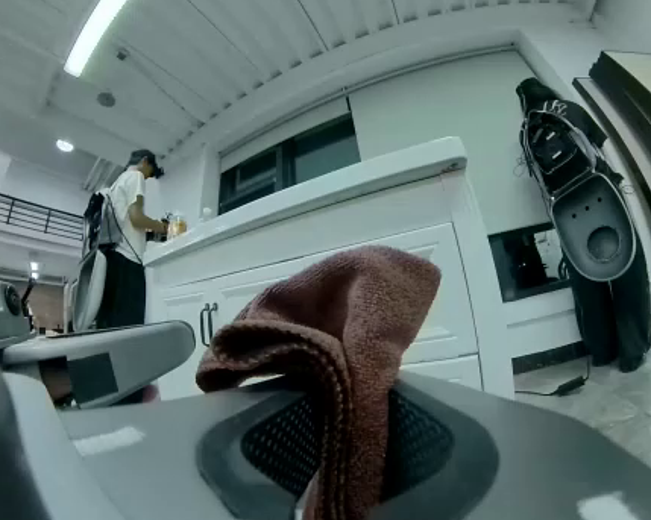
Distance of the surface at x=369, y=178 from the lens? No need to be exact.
~39 cm
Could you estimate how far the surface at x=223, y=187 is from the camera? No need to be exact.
~276 cm
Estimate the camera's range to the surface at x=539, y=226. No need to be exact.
~113 cm
